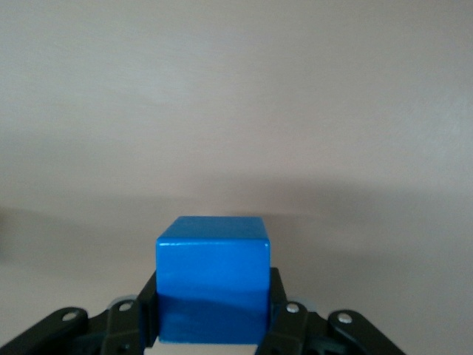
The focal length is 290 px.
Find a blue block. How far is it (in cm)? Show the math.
Location: (212, 259)
Endpoints: (157, 279), (269, 280)
Span in the image = √((269 - 157)² + (280 - 279)²) = 112 px
Actual span ≈ 5.1 cm
Distance = focal length · actual span / span in the image = 290 · 5.1 / 112 = 13.2 cm
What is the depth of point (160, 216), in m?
0.263
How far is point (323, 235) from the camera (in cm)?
25.5
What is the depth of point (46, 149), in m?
0.259
